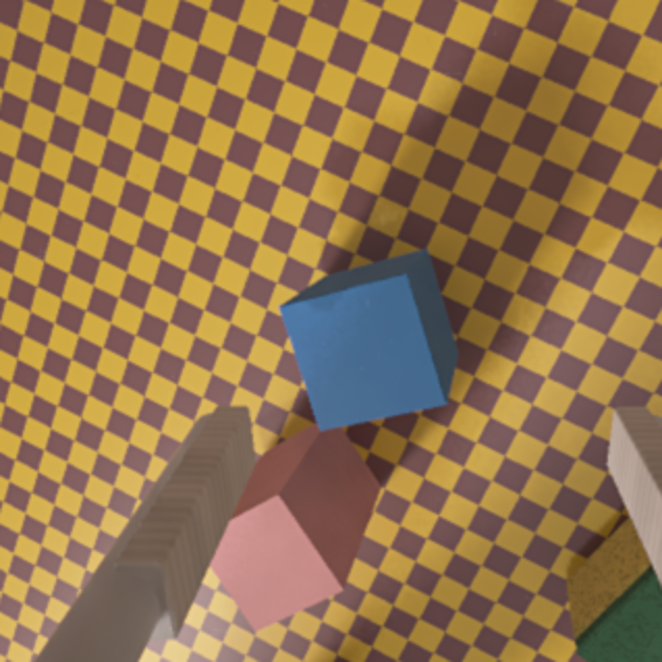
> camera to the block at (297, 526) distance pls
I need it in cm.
~20.9 cm
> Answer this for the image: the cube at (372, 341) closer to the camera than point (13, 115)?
yes
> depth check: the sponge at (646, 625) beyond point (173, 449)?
no
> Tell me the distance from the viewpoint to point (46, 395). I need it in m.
~0.312 m
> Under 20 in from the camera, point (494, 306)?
yes
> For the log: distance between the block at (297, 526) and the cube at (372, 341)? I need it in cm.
~7.3 cm
